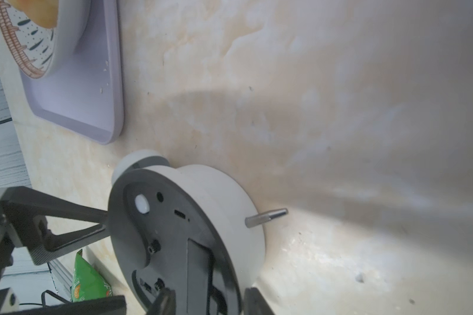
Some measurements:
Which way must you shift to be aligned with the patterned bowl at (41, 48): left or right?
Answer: left
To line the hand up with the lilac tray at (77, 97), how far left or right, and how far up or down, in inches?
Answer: left by 6.6 inches, up by 2.4 inches
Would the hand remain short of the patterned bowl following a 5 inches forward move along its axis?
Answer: yep
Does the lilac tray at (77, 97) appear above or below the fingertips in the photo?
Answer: above
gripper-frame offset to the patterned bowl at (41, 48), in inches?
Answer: left by 7.5 inches, up by 4.3 inches, forward by 7.7 inches
